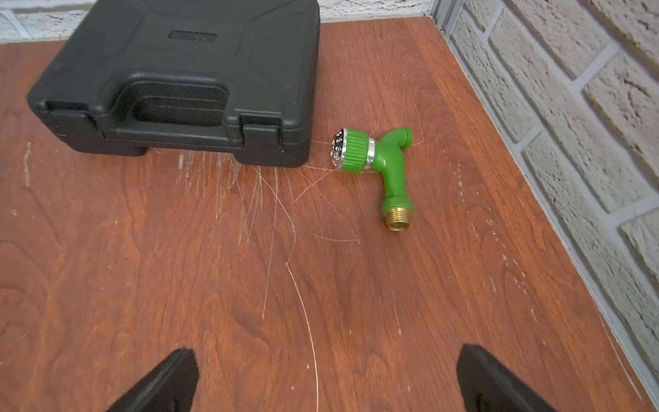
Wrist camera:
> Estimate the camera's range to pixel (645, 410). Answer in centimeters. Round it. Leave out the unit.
21
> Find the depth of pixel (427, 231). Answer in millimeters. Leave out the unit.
269
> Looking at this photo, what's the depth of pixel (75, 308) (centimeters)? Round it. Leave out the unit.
21
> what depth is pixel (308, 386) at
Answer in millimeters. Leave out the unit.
201
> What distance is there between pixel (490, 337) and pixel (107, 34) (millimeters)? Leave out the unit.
426
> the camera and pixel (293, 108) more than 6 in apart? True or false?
True
